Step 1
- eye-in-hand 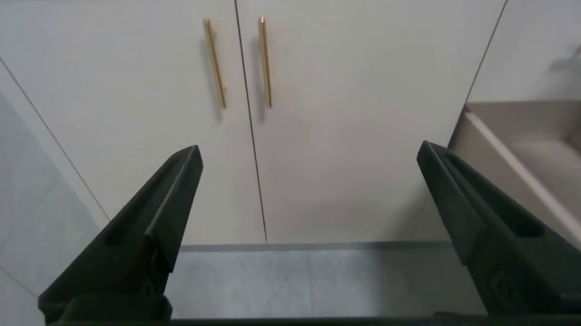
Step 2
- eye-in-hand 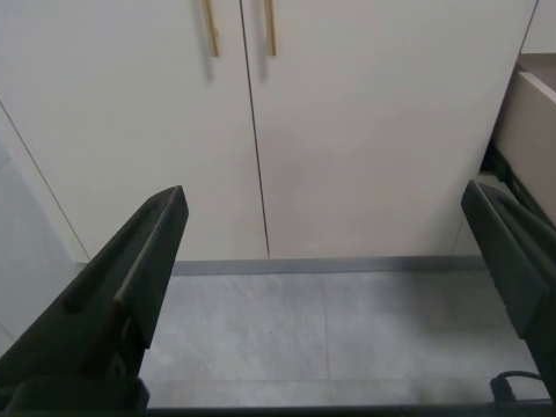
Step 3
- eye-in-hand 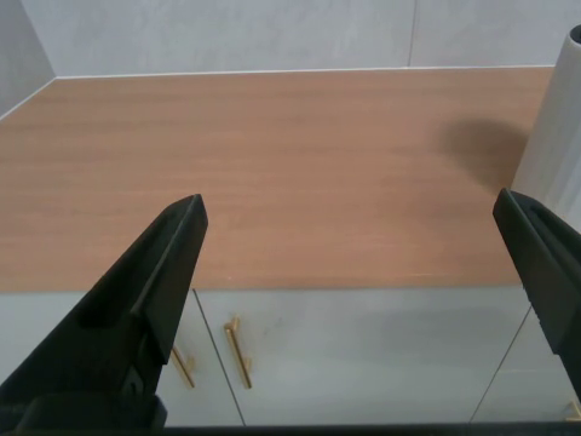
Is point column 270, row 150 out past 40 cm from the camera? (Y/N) Y
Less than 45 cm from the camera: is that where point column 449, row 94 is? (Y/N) N
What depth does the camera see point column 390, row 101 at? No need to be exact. Close to 76 cm.
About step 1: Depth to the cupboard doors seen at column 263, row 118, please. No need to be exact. That's 58 cm.
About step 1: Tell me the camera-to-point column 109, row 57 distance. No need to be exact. It's roughly 49 cm from the lens.
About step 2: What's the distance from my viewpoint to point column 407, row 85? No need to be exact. About 59 cm.
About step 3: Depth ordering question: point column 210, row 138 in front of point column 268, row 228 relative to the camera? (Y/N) N
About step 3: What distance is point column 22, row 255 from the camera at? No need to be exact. Point column 22, row 255 sits about 47 cm away.
